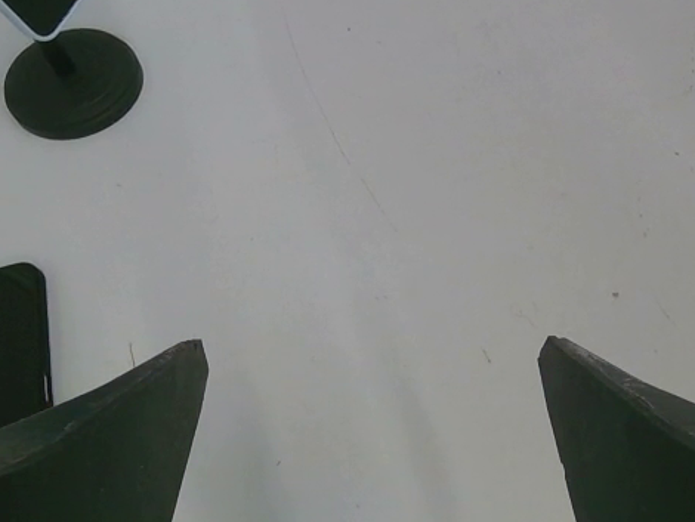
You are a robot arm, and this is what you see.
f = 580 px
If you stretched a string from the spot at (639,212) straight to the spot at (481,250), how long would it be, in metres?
Around 0.127 metres

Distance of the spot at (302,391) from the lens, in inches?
Around 15.0 inches

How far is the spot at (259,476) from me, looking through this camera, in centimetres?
Around 35.8 centimetres

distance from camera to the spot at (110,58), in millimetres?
Around 516 millimetres

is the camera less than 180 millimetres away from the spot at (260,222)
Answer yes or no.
No

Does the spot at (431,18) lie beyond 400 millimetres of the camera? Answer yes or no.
Yes

